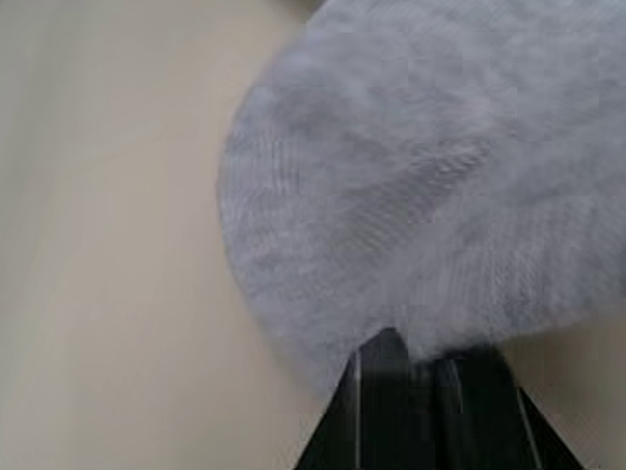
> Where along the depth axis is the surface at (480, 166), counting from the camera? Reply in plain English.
The z-distance from the camera to the surface at (480, 166) is 94 mm.
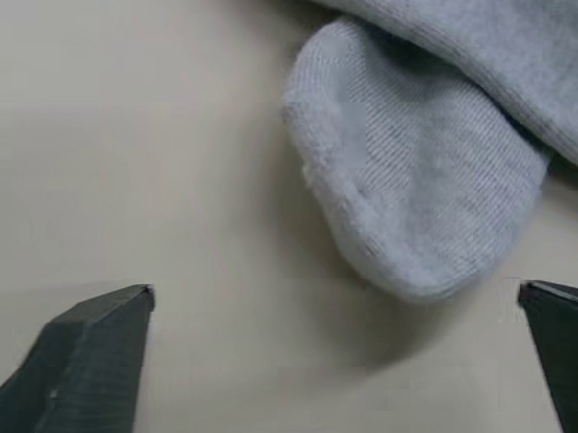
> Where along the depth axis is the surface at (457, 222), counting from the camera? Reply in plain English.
The z-distance from the camera to the surface at (457, 222) is 117 mm.
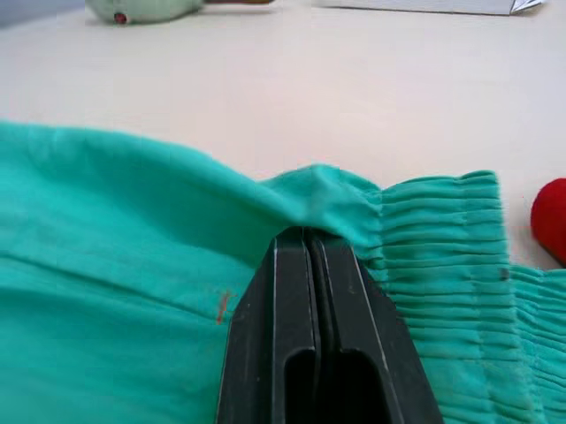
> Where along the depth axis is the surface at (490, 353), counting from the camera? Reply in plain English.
The z-distance from the camera to the surface at (490, 353) is 77 mm.
